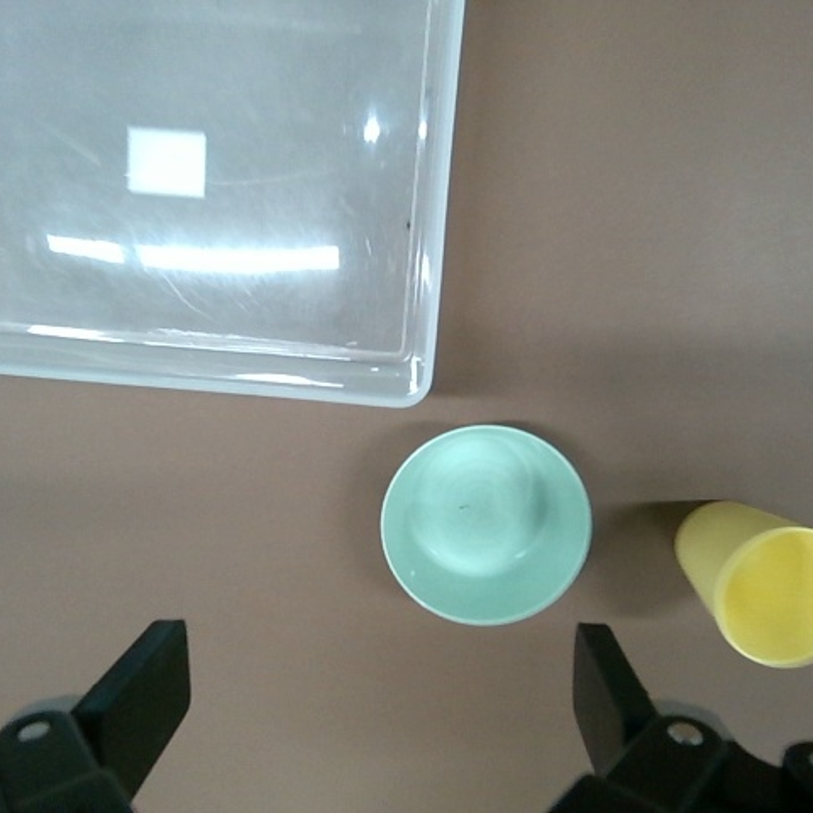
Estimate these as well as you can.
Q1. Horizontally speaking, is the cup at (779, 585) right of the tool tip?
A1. yes

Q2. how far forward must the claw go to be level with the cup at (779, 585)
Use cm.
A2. about 23.0 cm

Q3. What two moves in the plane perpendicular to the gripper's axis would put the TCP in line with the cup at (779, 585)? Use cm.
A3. right by 22.9 cm, down by 6.3 cm

